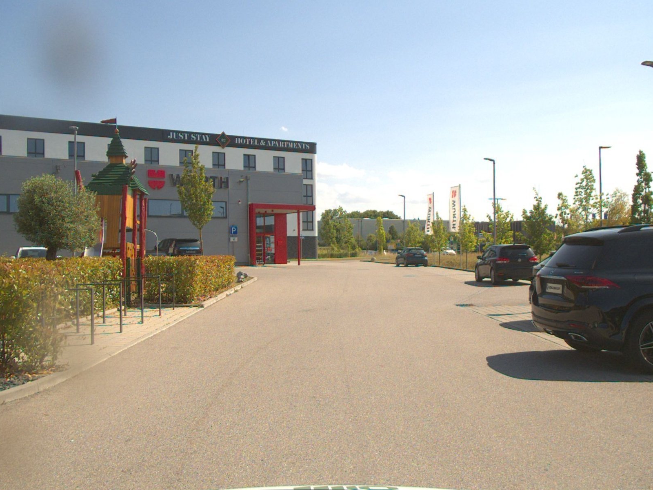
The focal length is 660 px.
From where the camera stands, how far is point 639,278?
8.16m

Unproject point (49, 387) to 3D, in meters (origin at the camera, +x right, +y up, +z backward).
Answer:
(-2.79, -1.37, -6.59)

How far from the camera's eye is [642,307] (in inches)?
331

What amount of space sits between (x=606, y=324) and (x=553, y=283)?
53.8 inches

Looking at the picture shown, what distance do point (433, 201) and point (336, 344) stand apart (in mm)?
57215

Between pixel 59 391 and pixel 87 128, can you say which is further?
pixel 87 128

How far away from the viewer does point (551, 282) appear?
8802 millimetres

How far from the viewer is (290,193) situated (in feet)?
165

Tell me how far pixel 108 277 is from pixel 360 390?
940cm

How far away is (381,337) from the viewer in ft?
35.6

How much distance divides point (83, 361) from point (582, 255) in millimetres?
6522

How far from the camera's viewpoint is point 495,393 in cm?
679

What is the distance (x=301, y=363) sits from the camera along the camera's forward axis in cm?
835

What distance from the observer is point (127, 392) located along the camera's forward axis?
6.56 metres

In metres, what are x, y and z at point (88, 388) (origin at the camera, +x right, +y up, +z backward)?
(-2.46, -1.41, -6.76)

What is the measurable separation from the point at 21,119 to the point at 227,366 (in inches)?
2686

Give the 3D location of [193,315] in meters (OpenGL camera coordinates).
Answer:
(-2.85, -1.45, -14.08)

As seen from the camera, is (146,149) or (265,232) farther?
(146,149)

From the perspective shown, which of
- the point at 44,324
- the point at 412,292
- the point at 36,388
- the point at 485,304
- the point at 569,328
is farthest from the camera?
the point at 412,292

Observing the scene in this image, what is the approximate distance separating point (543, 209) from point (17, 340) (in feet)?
123

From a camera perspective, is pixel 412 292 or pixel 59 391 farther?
pixel 412 292

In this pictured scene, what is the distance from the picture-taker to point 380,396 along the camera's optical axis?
6682 mm

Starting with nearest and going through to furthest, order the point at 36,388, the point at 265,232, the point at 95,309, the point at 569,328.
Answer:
the point at 36,388, the point at 569,328, the point at 95,309, the point at 265,232
